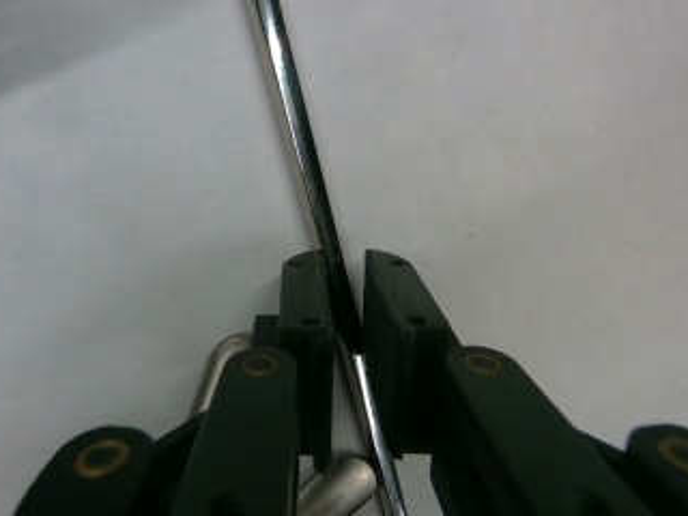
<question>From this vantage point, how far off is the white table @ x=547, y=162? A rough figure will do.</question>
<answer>12 cm</answer>
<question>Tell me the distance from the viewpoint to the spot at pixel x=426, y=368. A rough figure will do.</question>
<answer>7 cm</answer>
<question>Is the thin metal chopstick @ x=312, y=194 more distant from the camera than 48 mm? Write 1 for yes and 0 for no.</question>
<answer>1</answer>
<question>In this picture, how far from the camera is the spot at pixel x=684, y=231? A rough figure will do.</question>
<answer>13 cm</answer>
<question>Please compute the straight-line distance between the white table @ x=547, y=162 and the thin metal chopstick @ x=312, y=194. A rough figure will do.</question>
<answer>6 cm</answer>
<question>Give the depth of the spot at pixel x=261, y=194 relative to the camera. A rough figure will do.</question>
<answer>11 cm</answer>
